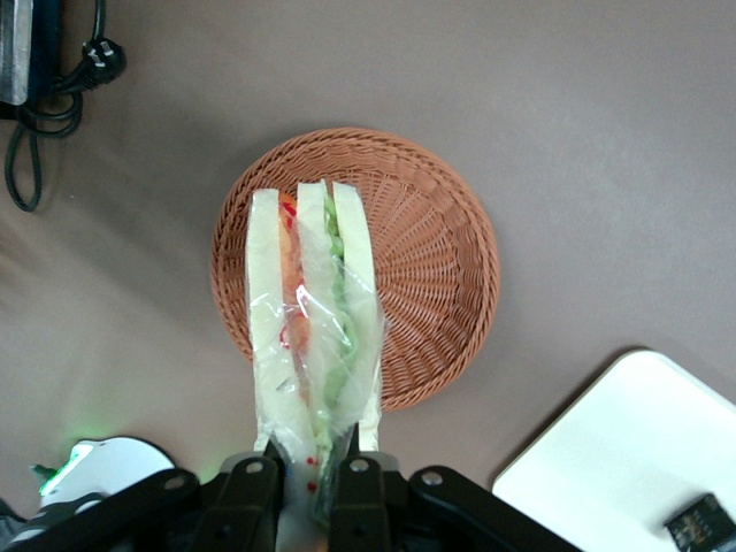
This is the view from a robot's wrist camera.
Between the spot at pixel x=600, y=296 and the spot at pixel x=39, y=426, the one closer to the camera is the spot at pixel x=600, y=296.
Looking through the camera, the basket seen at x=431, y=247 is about 47 cm away.
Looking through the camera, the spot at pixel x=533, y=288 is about 48 cm away.
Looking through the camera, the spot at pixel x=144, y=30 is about 46 cm away.
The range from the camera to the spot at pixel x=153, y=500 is 10 cm.
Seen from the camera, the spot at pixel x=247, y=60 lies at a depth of 45 cm.
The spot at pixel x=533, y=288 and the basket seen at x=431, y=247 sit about 12 cm from each other.
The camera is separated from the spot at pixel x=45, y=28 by 44 cm.
